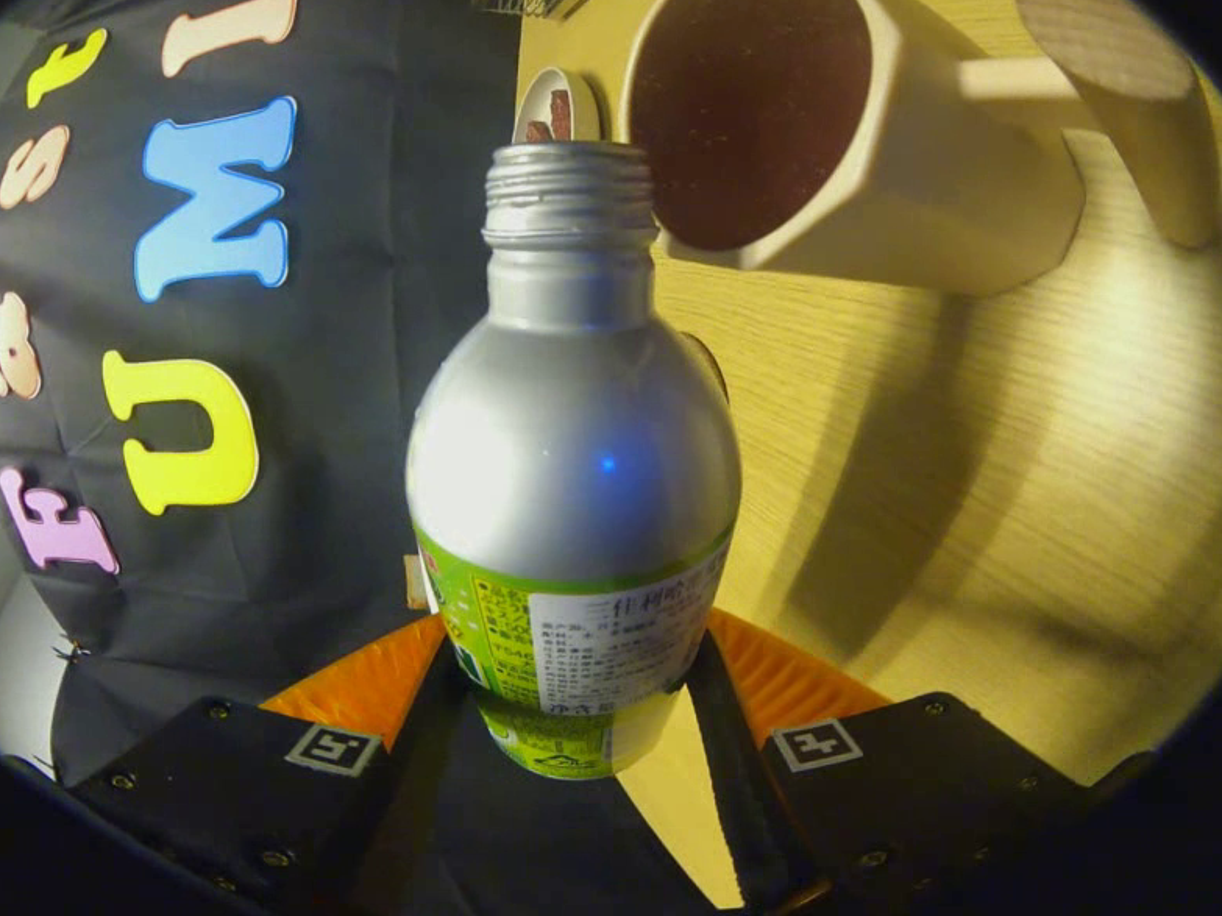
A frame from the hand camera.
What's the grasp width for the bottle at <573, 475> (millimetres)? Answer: 55 mm or so.
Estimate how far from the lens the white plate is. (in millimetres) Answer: It's 395 mm away.
